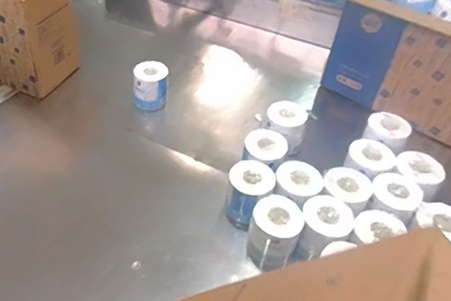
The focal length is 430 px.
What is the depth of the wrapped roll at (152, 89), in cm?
132.7
